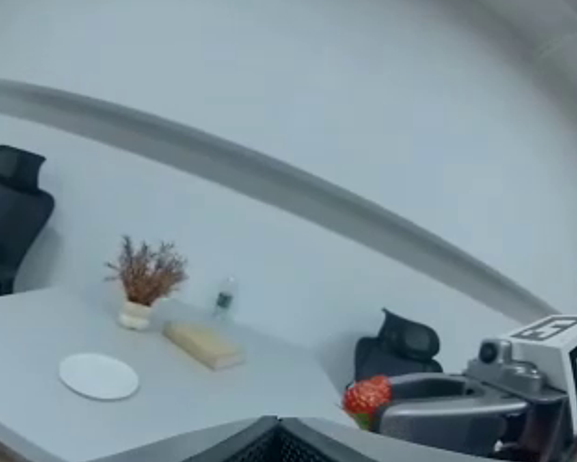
Of the two, the strawberry seen at <365, 401> and the spot at pixel <501, 185>, the one nearest the camera is the strawberry seen at <365, 401>.
Seen from the camera, the spot at pixel <315, 366> lies at a depth of 101.9cm.
The small white plate seen at <101, 377> is at a depth of 41.0cm.
From the lens, the spot at pixel <144, 205> is about 119.3cm away.
The spot at pixel <259, 220> lies at roughly 125.7cm from the camera.
Of the spot at pixel <523, 345> and the spot at pixel <188, 287>, the one sitting further away is the spot at pixel <188, 287>.
The camera sees the spot at pixel <231, 213> at a depth of 124.3cm.
